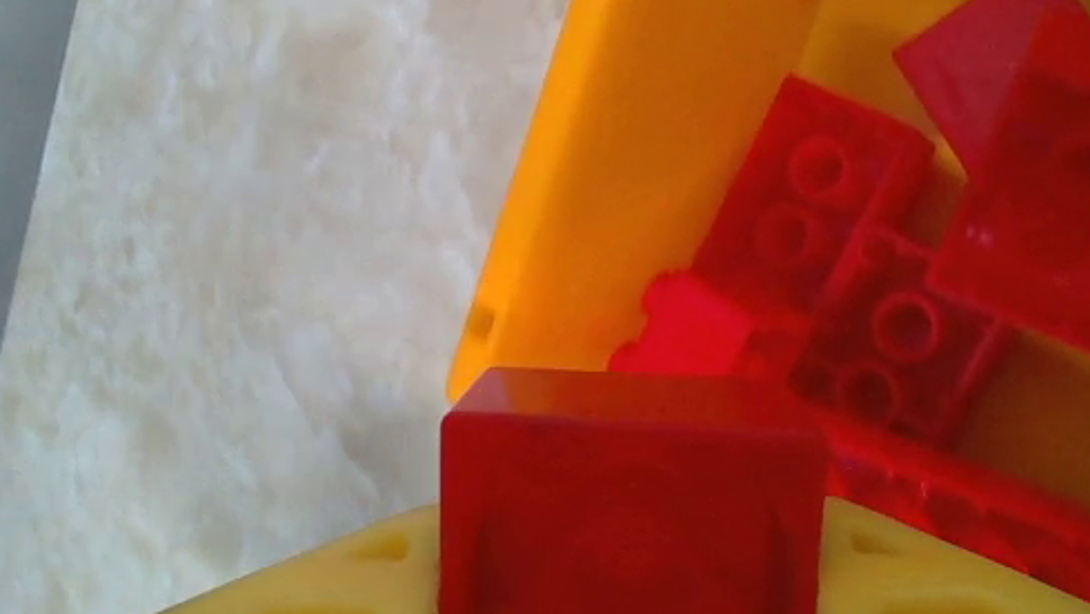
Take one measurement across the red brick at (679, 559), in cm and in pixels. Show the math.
Real span ~ 3.1 cm
Edge pixels: (441, 556), (819, 562)
Span in pixels = sqrt((819 - 441)**2 + (562 - 556)**2) = 378 px
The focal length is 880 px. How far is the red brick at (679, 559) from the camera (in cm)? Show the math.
Depth = focal length * real span / span in pixels = 880 * 3.1 / 378 = 7.2 cm
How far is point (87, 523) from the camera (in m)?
0.391
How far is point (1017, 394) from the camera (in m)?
0.178
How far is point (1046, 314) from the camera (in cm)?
14.4
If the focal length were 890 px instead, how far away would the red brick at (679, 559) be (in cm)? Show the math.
Depth = focal length * real span / span in pixels = 890 * 3.1 / 378 = 7.3 cm
